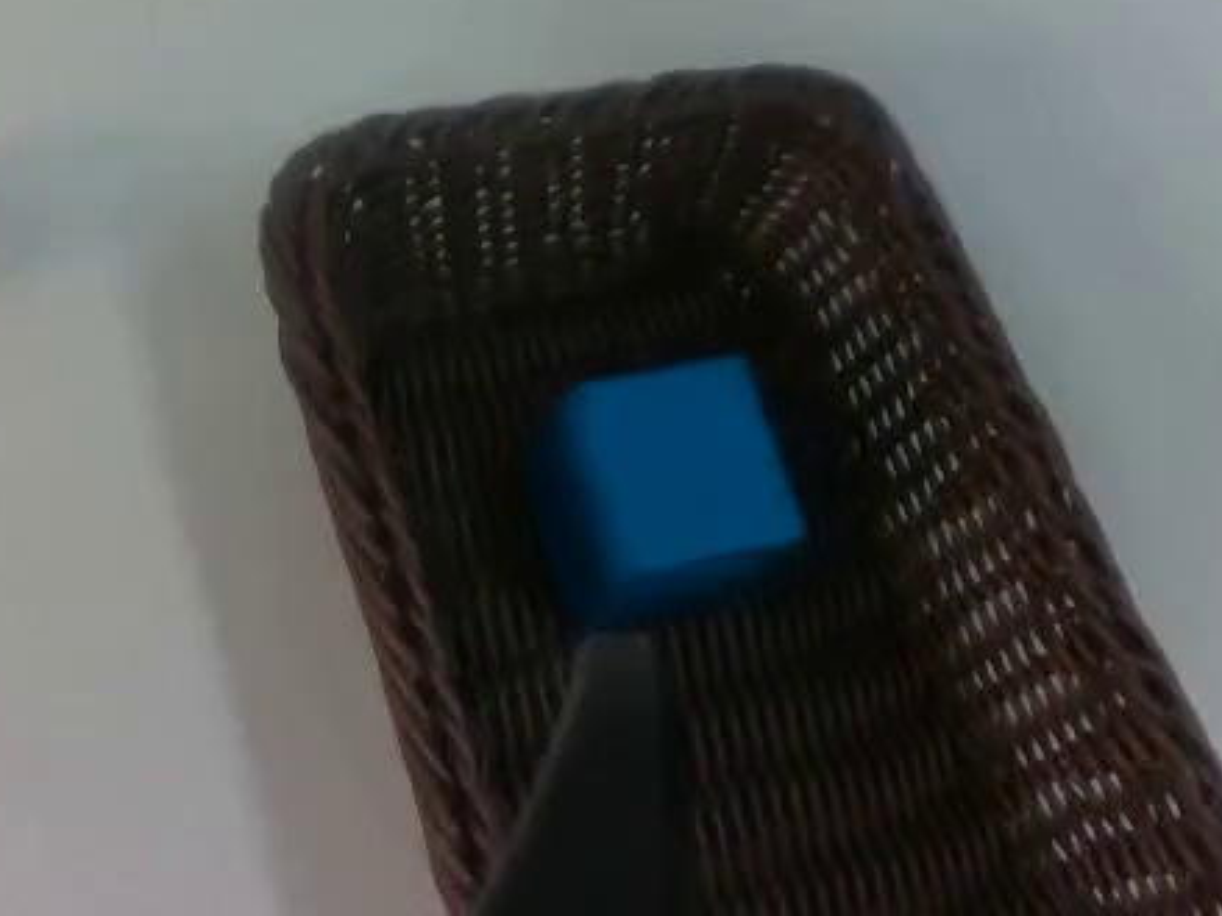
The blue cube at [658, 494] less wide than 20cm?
yes
